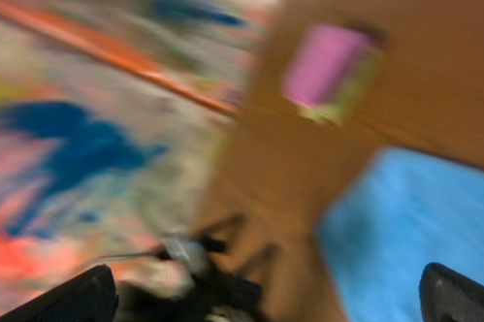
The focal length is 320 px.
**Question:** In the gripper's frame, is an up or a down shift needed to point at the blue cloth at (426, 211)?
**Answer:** Down

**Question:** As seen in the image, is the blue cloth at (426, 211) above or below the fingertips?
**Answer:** Above

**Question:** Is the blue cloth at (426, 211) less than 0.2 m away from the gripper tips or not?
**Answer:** No

